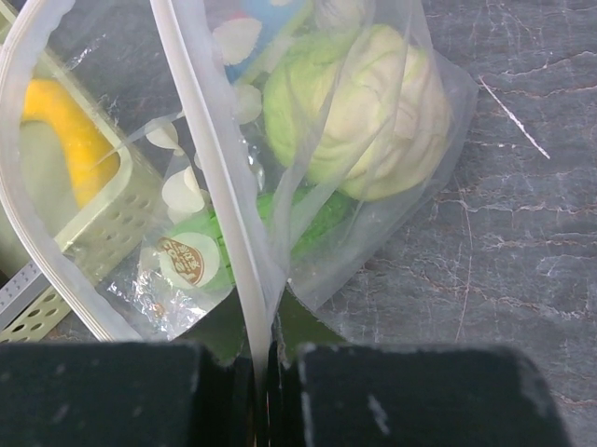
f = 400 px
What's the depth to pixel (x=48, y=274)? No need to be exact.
roughly 0.15 m
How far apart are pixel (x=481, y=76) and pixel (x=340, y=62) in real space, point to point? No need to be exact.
roughly 0.14 m
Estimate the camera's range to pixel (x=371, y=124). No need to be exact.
roughly 0.19 m
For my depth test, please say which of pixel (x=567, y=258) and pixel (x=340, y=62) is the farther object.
pixel (x=567, y=258)
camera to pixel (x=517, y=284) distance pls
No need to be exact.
roughly 0.25 m
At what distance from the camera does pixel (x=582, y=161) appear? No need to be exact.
roughly 0.26 m
